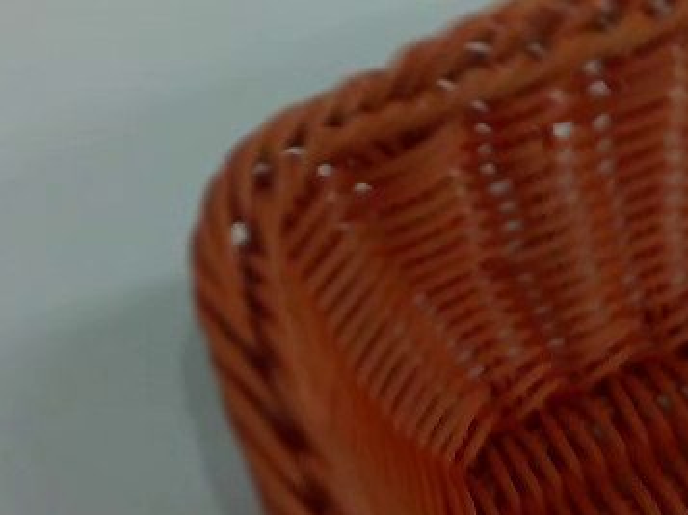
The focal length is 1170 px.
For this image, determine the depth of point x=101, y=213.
335 mm
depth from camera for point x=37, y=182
341 mm
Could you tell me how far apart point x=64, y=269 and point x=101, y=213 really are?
21 mm
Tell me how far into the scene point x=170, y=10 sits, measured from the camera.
383 mm
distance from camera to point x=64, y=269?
325 mm
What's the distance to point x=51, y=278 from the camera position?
323 mm
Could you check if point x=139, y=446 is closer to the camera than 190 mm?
nope
